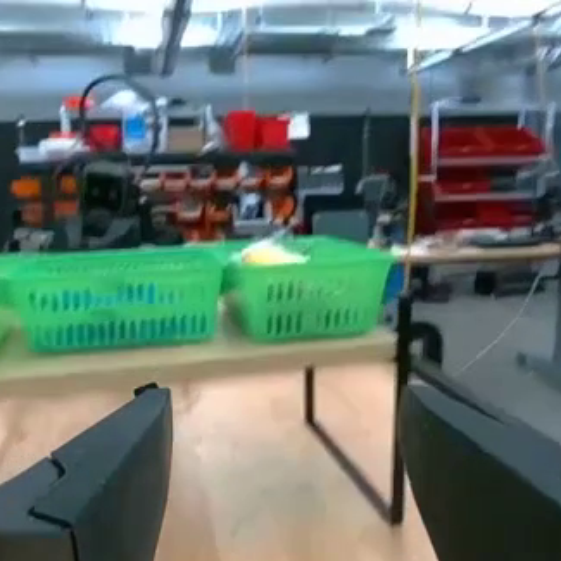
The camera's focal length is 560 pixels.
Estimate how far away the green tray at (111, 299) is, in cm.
37.7
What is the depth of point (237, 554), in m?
0.393
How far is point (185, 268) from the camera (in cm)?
37.8
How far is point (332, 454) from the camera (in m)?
0.532
